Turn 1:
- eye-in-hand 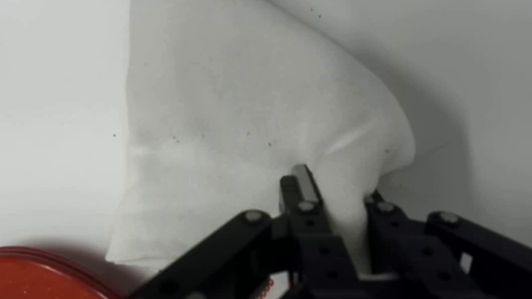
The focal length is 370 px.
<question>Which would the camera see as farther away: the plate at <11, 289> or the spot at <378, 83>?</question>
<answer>The plate at <11, 289>.</answer>
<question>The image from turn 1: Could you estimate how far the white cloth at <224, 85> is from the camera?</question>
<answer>194 millimetres.</answer>
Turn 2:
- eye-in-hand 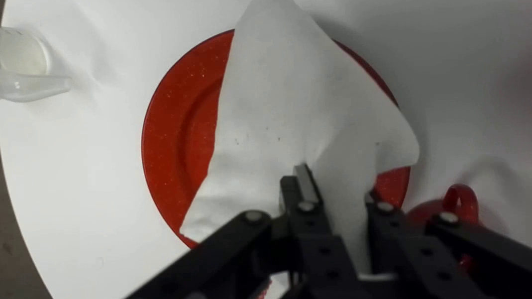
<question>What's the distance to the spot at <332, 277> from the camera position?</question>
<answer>88 millimetres.</answer>
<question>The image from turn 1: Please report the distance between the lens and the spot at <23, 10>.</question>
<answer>232 millimetres.</answer>
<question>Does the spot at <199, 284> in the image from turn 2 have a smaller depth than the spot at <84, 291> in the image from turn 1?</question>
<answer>Yes.</answer>
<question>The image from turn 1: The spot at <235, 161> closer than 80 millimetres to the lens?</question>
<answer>No.</answer>
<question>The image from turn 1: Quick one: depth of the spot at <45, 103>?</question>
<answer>236 millimetres.</answer>
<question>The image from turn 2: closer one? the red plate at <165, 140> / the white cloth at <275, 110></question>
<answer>The white cloth.</answer>
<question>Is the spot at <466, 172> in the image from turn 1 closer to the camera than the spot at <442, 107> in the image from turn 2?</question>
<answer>Yes.</answer>
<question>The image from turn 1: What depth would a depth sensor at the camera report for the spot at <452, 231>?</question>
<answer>118 millimetres.</answer>
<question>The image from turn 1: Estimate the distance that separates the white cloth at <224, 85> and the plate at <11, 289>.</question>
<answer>182 millimetres.</answer>
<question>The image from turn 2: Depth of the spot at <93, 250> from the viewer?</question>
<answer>479 millimetres.</answer>
